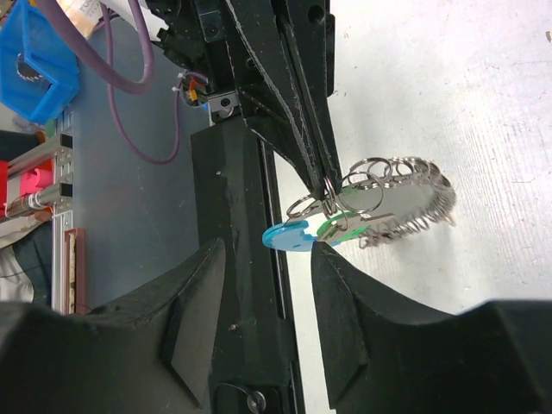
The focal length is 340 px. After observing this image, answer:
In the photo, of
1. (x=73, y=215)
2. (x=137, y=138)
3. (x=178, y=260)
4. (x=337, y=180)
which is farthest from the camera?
(x=73, y=215)

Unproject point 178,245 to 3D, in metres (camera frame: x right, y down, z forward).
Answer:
(-0.166, 0.069, 0.590)

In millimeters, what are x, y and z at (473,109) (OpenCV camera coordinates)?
(228, -110, 384)

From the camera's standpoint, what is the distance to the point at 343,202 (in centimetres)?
16.9

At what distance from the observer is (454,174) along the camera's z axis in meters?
0.386

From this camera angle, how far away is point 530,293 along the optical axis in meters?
0.338

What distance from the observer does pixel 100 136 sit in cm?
75.1

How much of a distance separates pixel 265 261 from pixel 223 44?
0.354m

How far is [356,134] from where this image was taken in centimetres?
45.1

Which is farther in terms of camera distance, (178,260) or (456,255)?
(178,260)

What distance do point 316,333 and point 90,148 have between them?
0.643 metres

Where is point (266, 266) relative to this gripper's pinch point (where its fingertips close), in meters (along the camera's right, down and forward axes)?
(-0.008, 0.071, 0.348)

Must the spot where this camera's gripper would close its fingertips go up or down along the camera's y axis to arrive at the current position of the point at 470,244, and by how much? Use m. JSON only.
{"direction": "down", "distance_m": 0.024}

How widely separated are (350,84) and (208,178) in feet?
0.881

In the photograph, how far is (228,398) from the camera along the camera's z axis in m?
0.496

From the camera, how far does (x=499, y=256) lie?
355mm

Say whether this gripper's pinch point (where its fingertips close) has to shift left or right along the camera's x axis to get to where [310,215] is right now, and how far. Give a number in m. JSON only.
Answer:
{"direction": "right", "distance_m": 0.021}

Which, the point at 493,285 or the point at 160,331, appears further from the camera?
the point at 493,285

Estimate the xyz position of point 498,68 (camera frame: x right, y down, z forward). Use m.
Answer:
(0.251, -0.154, 0.377)

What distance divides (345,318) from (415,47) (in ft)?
1.452

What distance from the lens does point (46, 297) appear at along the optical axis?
3.011 ft

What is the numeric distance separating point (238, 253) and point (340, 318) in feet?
1.452

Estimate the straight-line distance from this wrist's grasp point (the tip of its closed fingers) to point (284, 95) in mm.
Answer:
69

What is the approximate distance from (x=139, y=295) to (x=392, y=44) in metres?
0.466

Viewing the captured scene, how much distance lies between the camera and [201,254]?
12.4cm

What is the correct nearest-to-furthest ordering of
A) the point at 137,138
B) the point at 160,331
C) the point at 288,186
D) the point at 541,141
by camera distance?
the point at 160,331 → the point at 541,141 → the point at 288,186 → the point at 137,138

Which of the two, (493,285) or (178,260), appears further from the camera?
(178,260)
